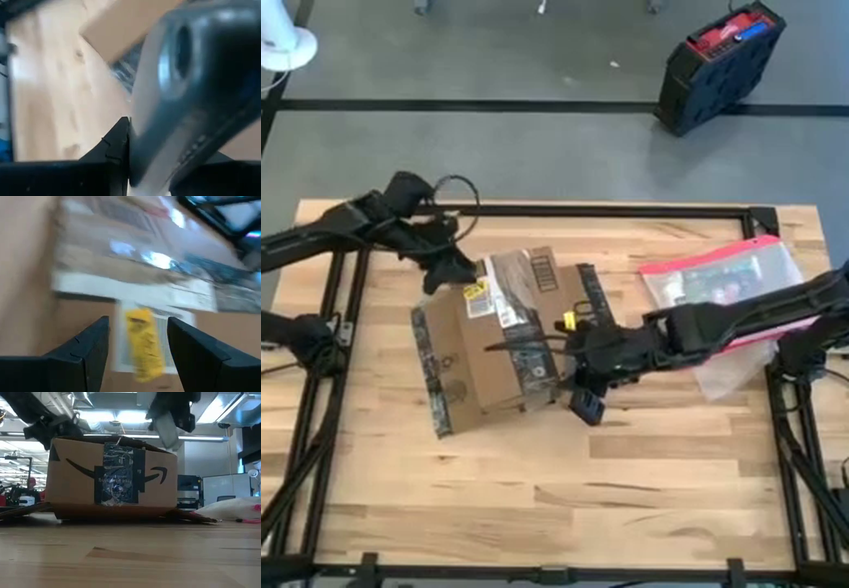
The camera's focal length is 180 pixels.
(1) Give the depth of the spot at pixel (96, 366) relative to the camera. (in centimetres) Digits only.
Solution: 7
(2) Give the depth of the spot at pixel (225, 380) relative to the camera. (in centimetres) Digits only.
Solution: 5
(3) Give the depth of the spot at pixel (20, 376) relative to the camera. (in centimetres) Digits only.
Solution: 3
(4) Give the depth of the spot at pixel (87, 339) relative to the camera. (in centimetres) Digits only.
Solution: 7
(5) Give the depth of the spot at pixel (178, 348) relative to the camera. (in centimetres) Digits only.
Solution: 9
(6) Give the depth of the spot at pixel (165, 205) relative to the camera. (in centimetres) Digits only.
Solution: 53
